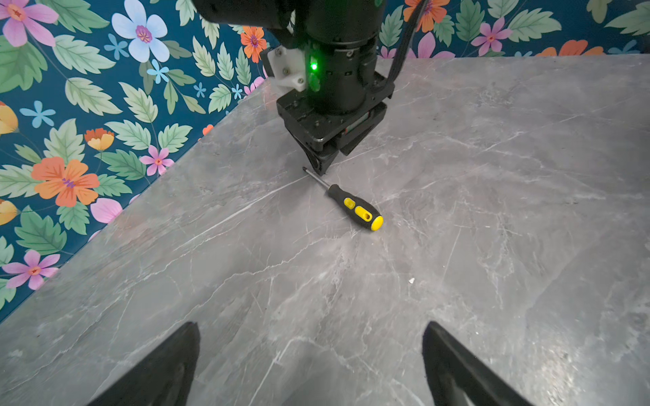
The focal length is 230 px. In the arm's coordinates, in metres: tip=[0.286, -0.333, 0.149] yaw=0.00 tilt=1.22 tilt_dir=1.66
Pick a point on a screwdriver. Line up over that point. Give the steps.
Screwdriver: at (362, 212)
Going straight down, the gripper lands at: (350, 382)
Offset right in the image ~ 0.035 m
Offset up in the image ~ 0.144 m
Image right, in the arm's axes = (cos(yaw), sin(yaw)) = (cos(0.00), sin(0.00)) = (1.000, 0.000)
Image up, in the arm's axes = (-sin(yaw), cos(yaw)) = (0.000, 1.000)
Move = offset right * image right + offset up * image up = 0.035 * (1.000, 0.000) + 0.144 * (0.000, 1.000) = (0.035, 0.144) m
Goal = tip + move = (0.286, -0.333) + (0.035, 0.144) = (0.321, -0.189) m
Length of the move = sqrt(0.035**2 + 0.144**2) = 0.148 m
Lined up already (within 0.02 m)? 0.148 >= 0.02, so no
